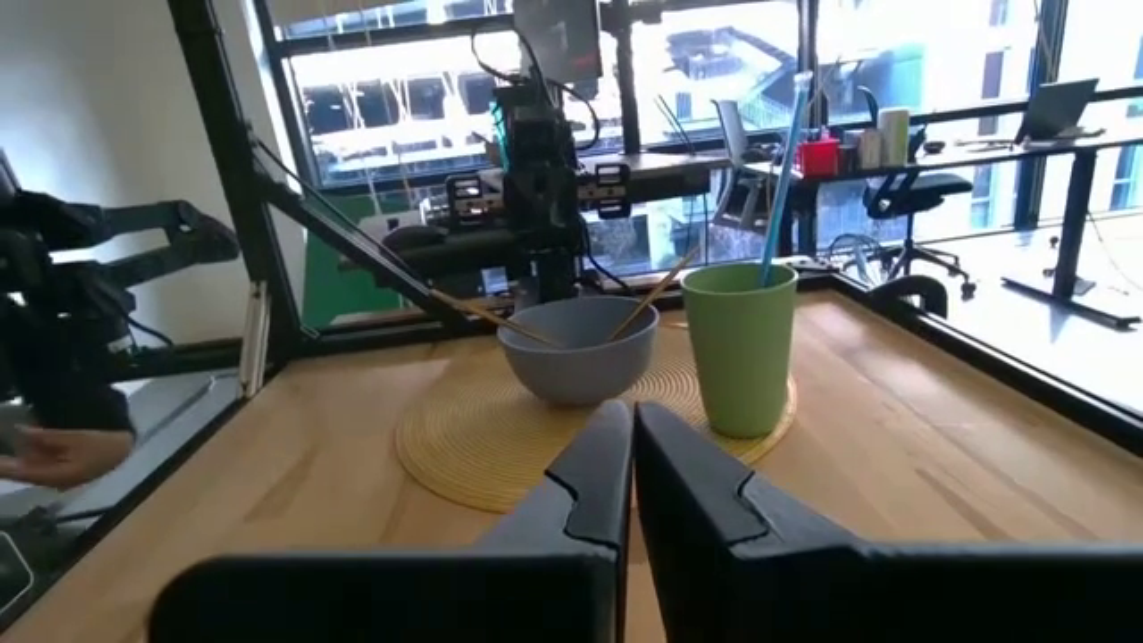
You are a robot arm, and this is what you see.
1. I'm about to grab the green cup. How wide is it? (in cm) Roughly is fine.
7 cm.
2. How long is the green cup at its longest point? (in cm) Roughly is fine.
13 cm.
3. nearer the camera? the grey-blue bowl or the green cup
The green cup.
